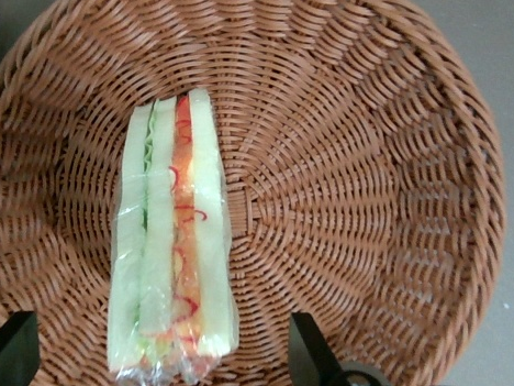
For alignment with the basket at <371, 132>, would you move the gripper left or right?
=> right
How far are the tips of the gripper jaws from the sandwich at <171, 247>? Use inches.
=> 1.3 inches
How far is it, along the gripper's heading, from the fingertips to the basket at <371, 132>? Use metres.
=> 0.110 metres
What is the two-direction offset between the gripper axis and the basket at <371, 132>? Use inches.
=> 4.7 inches to the right and 2.6 inches up
